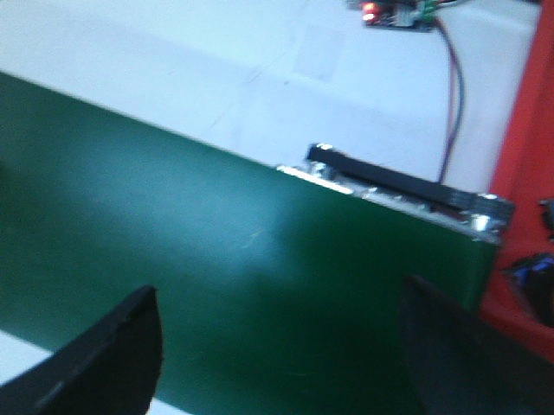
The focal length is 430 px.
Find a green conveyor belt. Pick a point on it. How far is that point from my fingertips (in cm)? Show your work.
Where the fingertips would meet: pixel (285, 314), depth ≈ 11.7 cm
Green conveyor belt: pixel (275, 270), depth ≈ 23.7 cm
Ahead = object depth - fingertip depth = 23.7 - 11.7 = 12.0 cm
Right of the fingertips ≈ -0.2 cm
Down from the fingertips ≈ 0.9 cm
Total distance = sqrt(ahead^2 + right^2 + down^2) = sqrt(12.0^2 + (-0.2)^2 + 0.9^2) = 12.0 cm
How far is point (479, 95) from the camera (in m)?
0.31
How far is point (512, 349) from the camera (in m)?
0.08
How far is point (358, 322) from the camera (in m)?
0.23
